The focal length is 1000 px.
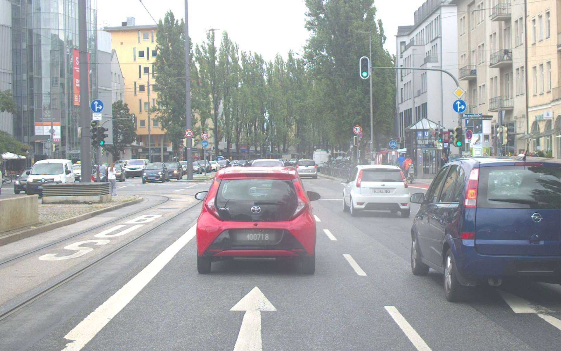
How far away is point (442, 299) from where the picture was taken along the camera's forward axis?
11432 millimetres

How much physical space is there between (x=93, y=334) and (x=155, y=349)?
2.86ft

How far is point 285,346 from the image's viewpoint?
8305 mm

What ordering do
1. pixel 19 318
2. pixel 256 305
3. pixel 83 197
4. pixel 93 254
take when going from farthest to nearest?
1. pixel 83 197
2. pixel 93 254
3. pixel 256 305
4. pixel 19 318

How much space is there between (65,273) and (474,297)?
601 cm

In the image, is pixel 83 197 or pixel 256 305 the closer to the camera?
pixel 256 305

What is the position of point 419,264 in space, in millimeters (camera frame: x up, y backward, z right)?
(-1398, -15176, 2129)

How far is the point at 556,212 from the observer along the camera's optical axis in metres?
9.99

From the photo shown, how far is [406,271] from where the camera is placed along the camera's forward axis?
14388 mm

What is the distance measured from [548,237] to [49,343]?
4.98 metres

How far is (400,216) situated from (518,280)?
18.3 m

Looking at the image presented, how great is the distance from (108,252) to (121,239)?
9.18 feet

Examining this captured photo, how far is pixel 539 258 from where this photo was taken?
10.0 metres

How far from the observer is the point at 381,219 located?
26663mm

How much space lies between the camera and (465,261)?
10561 millimetres

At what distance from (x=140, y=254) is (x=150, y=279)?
327cm

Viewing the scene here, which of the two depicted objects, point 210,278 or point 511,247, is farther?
point 210,278

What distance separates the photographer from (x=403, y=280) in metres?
13.1

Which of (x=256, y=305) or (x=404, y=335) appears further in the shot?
(x=256, y=305)

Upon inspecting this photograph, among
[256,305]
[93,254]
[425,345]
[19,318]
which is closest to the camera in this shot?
[425,345]

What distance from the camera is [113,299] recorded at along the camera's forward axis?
11115mm

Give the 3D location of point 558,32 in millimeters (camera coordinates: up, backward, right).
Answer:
(10153, -73210, 20445)

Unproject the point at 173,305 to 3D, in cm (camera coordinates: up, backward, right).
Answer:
(-142, -1073, -113)
